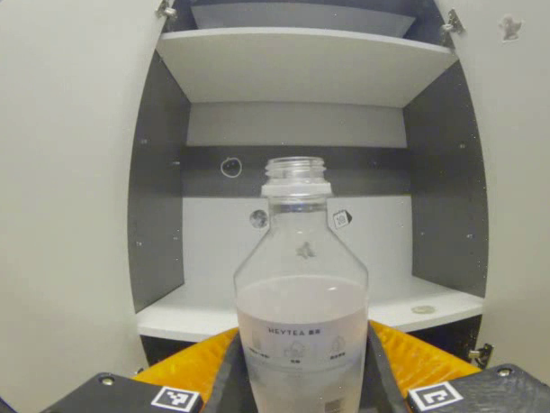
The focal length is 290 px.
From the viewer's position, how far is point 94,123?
9.78 inches

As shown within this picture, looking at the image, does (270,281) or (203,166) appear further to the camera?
(203,166)

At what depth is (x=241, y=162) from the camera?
1.826 ft

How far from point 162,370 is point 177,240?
1.448 ft

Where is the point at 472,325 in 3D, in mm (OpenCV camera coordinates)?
(292, 217, 328)

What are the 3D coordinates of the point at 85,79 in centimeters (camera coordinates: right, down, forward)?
(-19.3, -13.5, 21.4)

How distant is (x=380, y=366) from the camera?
9.8cm

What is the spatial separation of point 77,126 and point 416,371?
0.320 metres

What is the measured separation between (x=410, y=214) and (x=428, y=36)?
0.431 metres

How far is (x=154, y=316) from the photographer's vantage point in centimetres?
36.0

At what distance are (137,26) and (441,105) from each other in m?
0.523

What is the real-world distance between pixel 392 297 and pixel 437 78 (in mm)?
476

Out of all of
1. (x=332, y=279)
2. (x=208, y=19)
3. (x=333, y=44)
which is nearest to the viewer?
(x=332, y=279)

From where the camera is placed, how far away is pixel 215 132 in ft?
1.834

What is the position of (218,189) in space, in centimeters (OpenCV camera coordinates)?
(-11.1, -3.6, 55.2)

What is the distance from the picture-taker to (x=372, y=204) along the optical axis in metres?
0.567

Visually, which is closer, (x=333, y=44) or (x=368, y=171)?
(x=333, y=44)

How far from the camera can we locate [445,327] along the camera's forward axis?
1.297 feet

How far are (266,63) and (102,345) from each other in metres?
0.511

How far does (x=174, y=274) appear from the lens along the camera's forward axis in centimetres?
49.9

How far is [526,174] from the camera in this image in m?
0.250

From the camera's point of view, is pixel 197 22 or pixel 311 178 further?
pixel 197 22

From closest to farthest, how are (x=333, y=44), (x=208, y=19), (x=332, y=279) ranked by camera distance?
(x=332, y=279) < (x=333, y=44) < (x=208, y=19)
